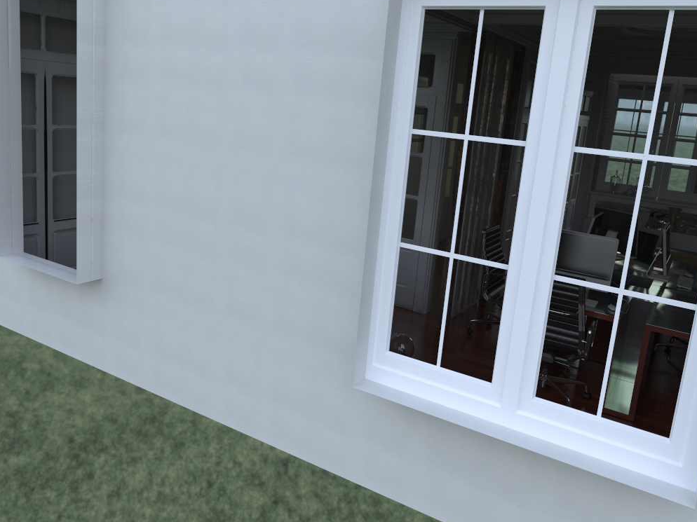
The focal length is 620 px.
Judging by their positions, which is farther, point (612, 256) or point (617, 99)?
point (617, 99)

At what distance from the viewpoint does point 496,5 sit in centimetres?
256

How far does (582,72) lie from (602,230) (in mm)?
4264

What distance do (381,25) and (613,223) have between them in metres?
4.16

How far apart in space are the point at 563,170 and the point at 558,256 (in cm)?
252

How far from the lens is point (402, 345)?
4.87 metres

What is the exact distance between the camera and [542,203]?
260cm

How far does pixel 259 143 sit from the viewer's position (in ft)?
11.4

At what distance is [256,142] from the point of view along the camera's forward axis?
3.49m

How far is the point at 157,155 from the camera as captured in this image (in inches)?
154

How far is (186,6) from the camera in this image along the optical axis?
3.59m

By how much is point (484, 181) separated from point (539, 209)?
3816 millimetres

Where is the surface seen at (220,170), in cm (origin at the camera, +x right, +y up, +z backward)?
(-76, 54, -367)

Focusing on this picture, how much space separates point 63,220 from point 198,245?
2693 millimetres

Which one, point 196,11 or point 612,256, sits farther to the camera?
point 612,256

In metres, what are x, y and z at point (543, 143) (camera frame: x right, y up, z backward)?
(0.81, 0.49, -2.55)

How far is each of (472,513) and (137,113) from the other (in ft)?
10.0

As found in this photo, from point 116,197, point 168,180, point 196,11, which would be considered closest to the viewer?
point 196,11

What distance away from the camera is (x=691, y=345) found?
2418 mm

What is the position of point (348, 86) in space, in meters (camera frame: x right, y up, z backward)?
(0.00, 0.89, -3.12)

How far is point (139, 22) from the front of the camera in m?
3.81

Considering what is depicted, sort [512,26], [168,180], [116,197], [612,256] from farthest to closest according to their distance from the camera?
[512,26] → [612,256] → [116,197] → [168,180]

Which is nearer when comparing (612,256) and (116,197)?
(116,197)
